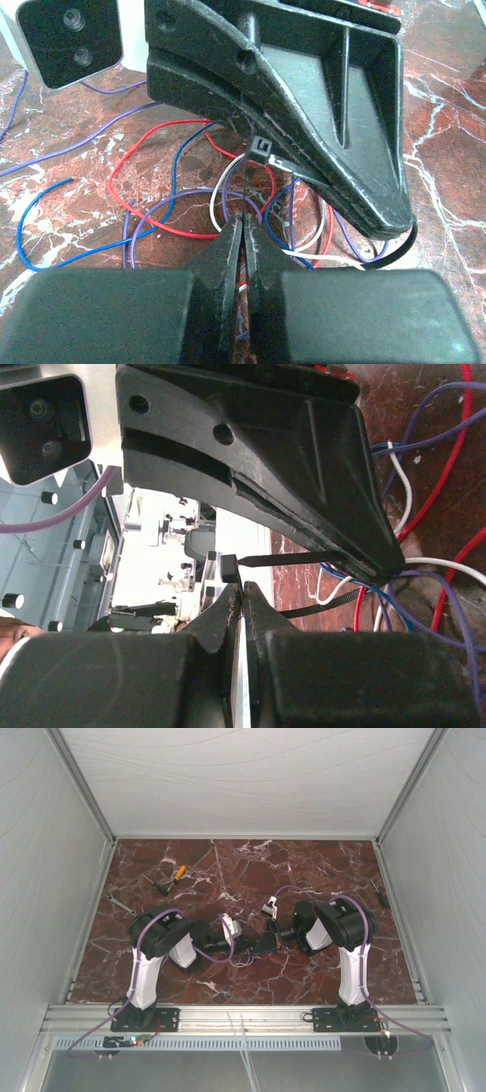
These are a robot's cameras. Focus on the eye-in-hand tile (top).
| depth order the surface at <190, 92> vs the surface at <224, 253> - farther | surface at <190, 92> |
| depth order the surface at <171, 101> vs the surface at <159, 122> - farther | surface at <159, 122> |
| depth order the surface at <424, 220> vs the surface at <2, 293> - farther | surface at <424, 220> |
| the surface at <137, 350> camera depth (inches) | 1.2 |
| the surface at <224, 253> distance from the surface at <2, 293> (inches) | 4.9 |
| distance from the surface at <159, 122> to the surface at <137, 350> (inches) | 7.8 |
